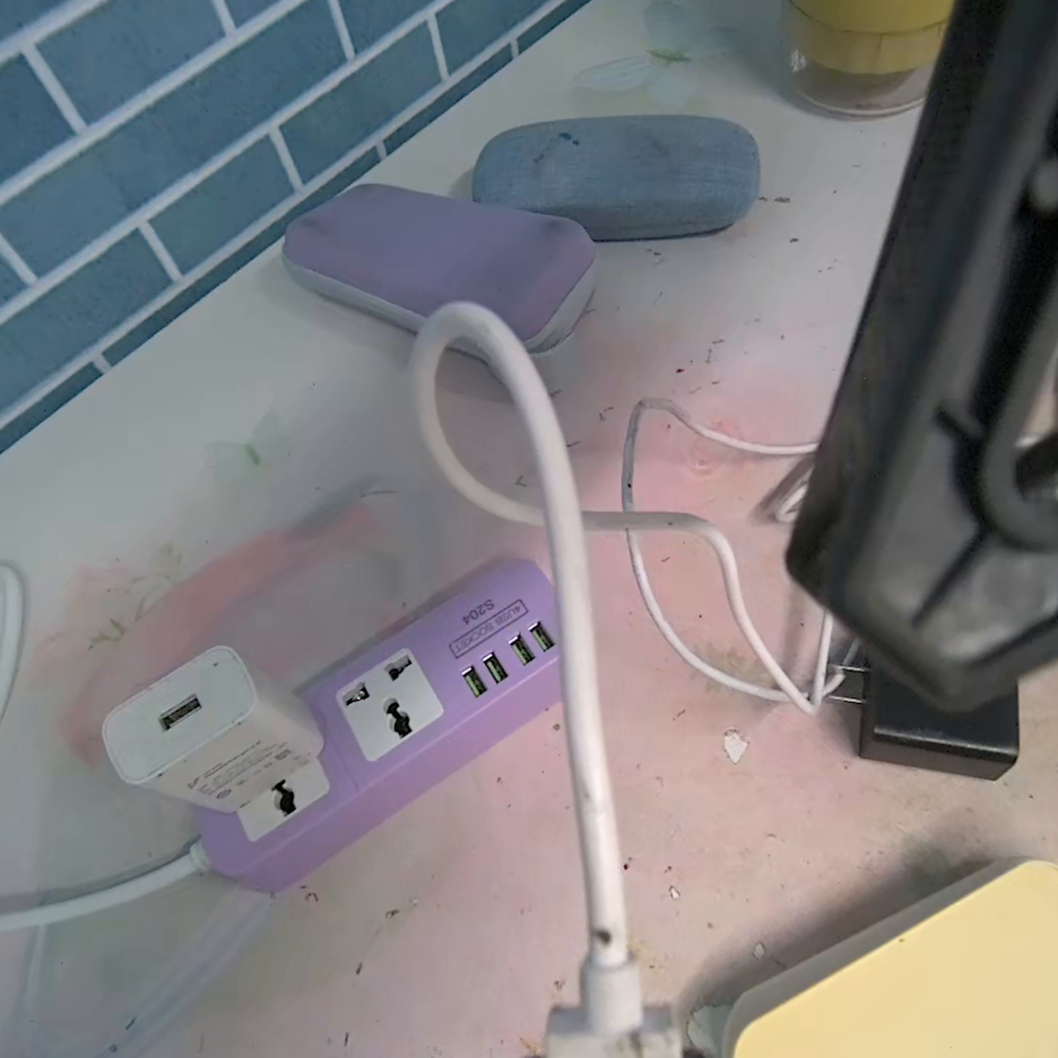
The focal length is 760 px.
Q: how far between the purple power strip near (495, 621) and the blue case near (631, 173)
A: I'd say 25.2 centimetres.
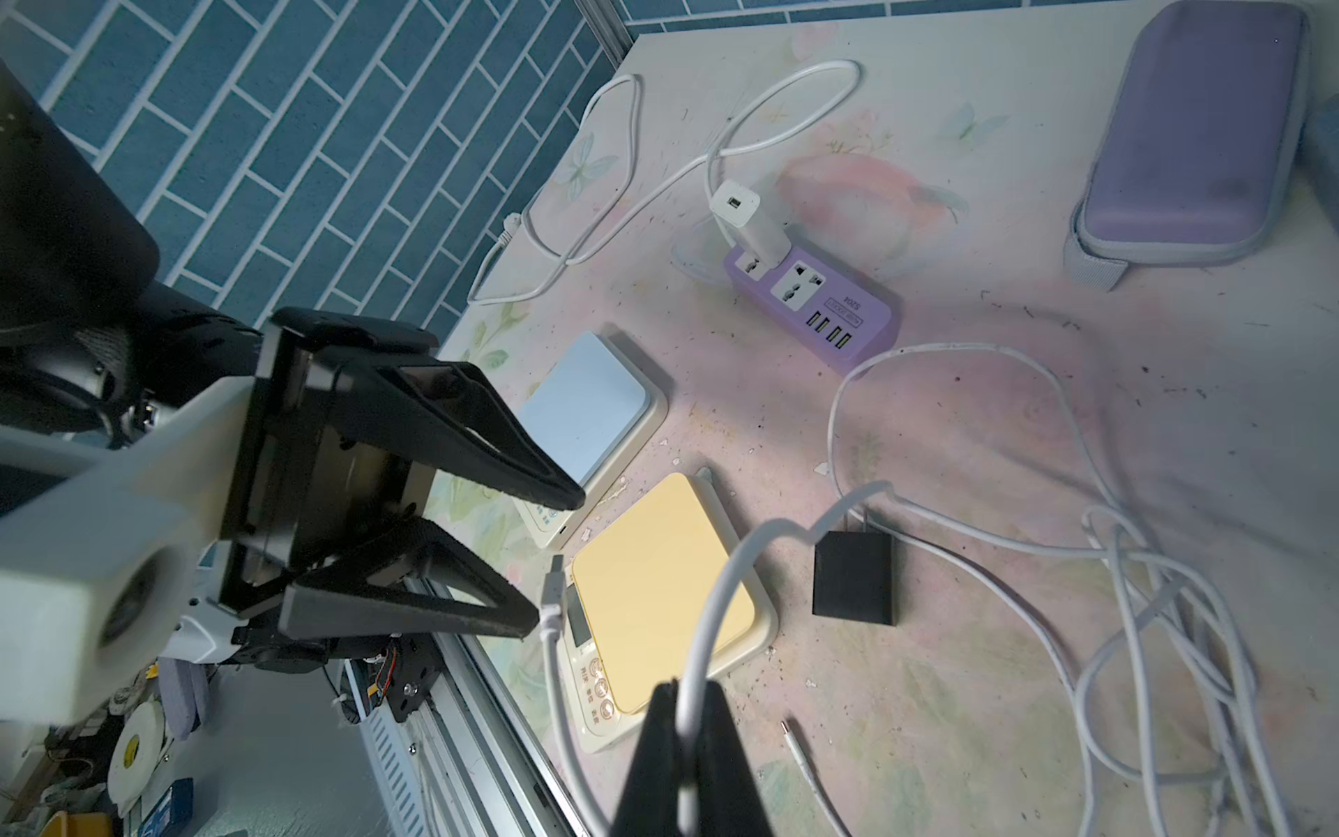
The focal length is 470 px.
Q: how far between the white adapter near (736, 204) and the black square charger block near (853, 556)
A: I'd say 25.3 centimetres.
